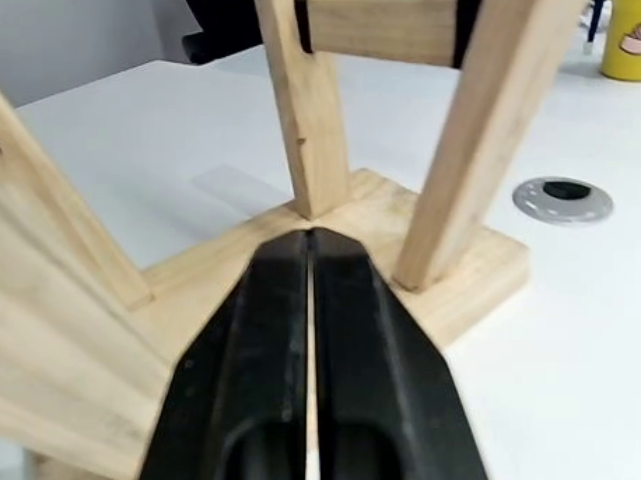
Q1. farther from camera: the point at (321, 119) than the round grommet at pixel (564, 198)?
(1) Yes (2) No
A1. (2)

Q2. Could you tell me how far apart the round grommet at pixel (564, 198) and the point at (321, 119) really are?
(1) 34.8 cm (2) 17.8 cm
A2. (2)

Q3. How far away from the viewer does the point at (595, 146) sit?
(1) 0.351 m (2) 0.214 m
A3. (1)

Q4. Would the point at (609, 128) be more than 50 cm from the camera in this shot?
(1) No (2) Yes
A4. (1)

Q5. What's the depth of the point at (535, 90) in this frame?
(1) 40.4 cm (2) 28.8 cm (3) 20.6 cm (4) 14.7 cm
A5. (4)

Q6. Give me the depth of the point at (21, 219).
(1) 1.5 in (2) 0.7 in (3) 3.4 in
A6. (3)

